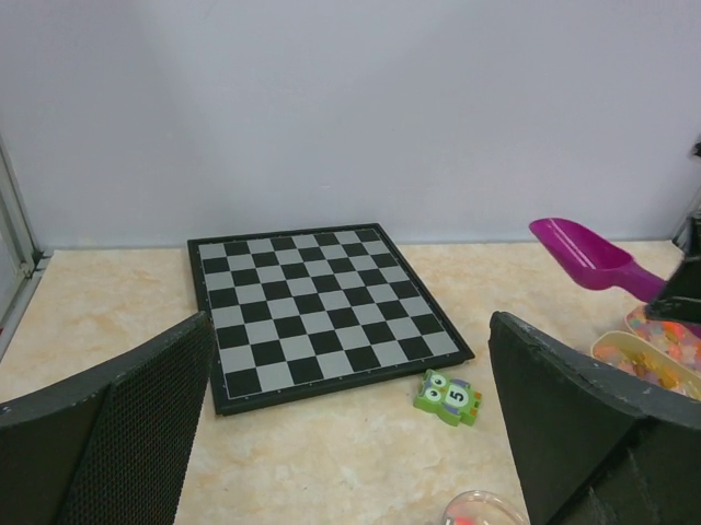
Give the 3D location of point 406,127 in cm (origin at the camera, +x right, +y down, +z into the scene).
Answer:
(8.6, -20.5, 71.8)

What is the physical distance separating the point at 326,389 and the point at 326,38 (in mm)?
447

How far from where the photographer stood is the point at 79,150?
2.121 ft

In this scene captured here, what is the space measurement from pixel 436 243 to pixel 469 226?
66 millimetres

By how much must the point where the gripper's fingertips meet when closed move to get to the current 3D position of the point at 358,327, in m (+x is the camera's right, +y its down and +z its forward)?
(0.010, 0.064, 0.461)

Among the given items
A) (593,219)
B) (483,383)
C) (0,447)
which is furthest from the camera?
(593,219)

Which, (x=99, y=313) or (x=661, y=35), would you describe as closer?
(x=99, y=313)

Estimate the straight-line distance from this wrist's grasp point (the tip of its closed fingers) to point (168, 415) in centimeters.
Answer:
6.0

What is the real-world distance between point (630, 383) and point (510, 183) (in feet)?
2.546

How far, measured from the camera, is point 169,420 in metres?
0.111

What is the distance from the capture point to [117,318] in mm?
599

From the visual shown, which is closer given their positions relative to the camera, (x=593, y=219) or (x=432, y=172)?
(x=432, y=172)

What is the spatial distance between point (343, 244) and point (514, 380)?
2.083 ft

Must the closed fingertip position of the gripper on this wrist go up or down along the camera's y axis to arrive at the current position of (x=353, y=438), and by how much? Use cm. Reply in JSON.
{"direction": "down", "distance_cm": 16.8}

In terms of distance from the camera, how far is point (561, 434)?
0.326ft

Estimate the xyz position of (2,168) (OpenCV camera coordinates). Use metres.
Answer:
(-0.466, -0.126, 0.628)

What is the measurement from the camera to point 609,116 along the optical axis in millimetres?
771

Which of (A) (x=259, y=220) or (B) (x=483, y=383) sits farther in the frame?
(A) (x=259, y=220)

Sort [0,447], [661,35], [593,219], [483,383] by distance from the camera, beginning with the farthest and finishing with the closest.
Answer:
1. [593,219]
2. [661,35]
3. [483,383]
4. [0,447]

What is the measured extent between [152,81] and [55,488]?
64.3 cm

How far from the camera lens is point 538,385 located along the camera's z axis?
110mm

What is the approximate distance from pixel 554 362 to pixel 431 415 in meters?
0.464

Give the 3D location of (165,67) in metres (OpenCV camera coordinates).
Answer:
(-0.237, -0.251, 0.605)

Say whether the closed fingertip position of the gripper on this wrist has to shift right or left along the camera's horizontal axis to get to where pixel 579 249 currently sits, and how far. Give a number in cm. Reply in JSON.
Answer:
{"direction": "right", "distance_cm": 24.5}

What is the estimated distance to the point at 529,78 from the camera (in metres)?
0.705

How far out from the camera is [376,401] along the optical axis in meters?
0.545

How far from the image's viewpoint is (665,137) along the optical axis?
817mm
